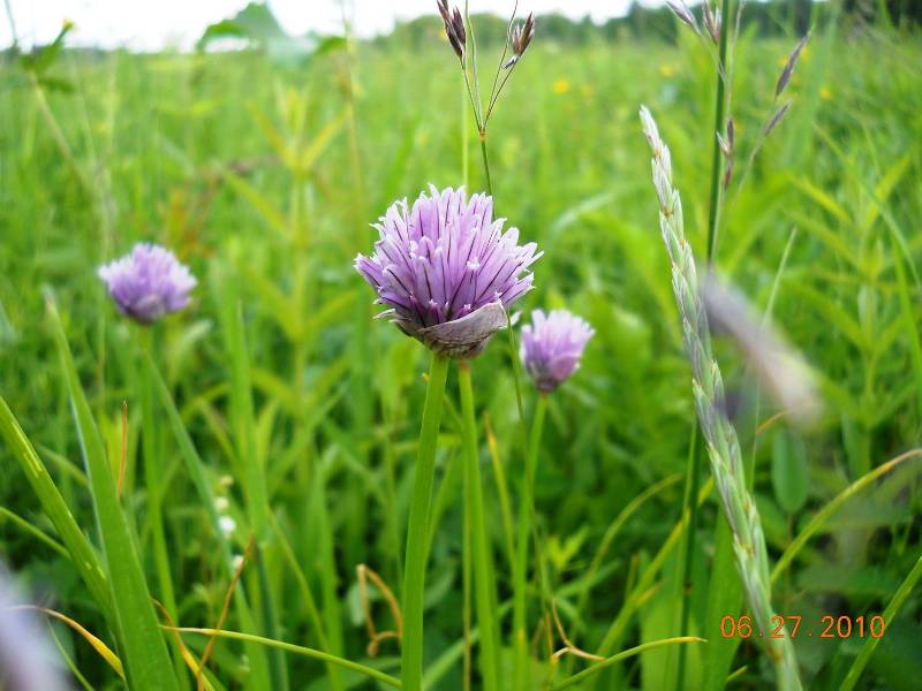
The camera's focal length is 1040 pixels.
Report the depth value at the purple floret near <447, 270>. (in centimeters)
Answer:
18.9
Please report the distance between the lens and the grass stalk near <485, 162>. (in centimeters)
Answer:
20.2
Tell me the distance from the viewpoint to the curved grass blade near <85, 636>. (in centimeters)
Answer:
20.7
the depth at the grass seed head near <791, 66> (centimeters)?
Answer:
21.0
Which object lies further away from the lens, the surface at <399, 274> or the surface at <171, 280>?
Answer:
surface at <171, 280>
How far is the surface at <397, 291> from me, looking through this camera (centimeters)?
Answer:
19.1
Along the viewing direction, how far away is the surface at <458, 295> (centimeters)?
Answer:
19.1
